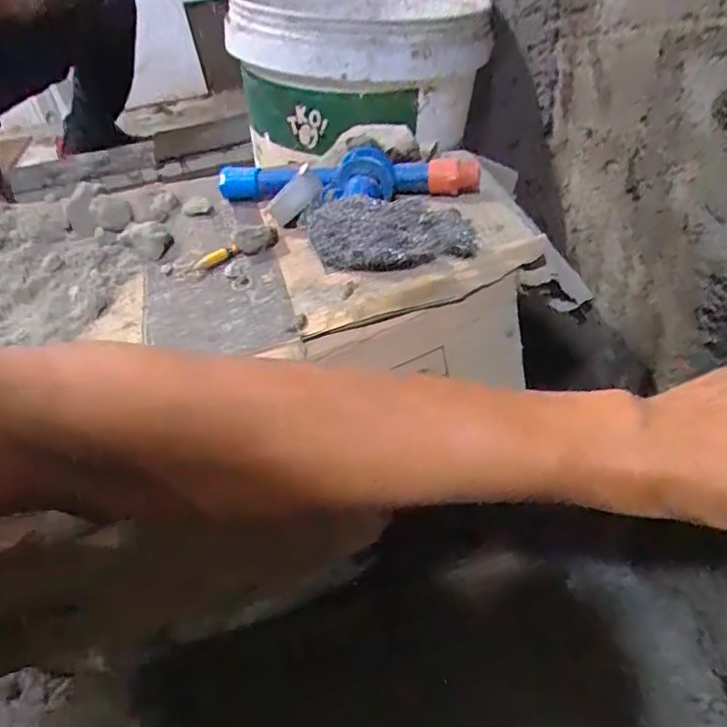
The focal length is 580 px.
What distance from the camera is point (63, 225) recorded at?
1.570 feet

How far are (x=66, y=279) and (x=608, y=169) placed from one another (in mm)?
462

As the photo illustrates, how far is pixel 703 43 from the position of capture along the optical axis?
384 mm

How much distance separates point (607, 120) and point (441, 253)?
0.255 m

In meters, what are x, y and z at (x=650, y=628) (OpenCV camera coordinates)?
(0.252, 0.233, 0.513)

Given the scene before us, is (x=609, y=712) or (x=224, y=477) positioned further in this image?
(x=609, y=712)

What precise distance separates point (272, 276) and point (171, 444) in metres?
0.203

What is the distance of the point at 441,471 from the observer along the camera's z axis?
24.4cm

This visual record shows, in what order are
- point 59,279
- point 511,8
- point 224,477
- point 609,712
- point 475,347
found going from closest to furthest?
point 224,477, point 475,347, point 59,279, point 609,712, point 511,8

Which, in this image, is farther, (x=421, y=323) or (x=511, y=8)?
(x=511, y=8)

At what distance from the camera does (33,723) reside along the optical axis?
0.551 meters

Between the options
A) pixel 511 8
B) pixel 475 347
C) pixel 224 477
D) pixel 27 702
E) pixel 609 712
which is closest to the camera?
pixel 224 477

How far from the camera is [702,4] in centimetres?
37.4

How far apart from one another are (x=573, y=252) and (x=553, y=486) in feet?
1.420

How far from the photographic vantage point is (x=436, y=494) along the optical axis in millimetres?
250

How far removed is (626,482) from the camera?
247 mm

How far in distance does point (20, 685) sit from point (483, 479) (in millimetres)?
558

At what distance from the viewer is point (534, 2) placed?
23.40 inches

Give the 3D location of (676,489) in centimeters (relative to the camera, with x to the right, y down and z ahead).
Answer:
(13.0, 5.2, 24.2)

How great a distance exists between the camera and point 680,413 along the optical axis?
0.826 ft

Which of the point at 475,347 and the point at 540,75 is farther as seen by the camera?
the point at 540,75

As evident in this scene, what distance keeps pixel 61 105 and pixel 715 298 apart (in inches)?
71.11

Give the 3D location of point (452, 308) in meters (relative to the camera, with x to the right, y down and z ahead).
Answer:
(0.057, -0.035, 0.373)
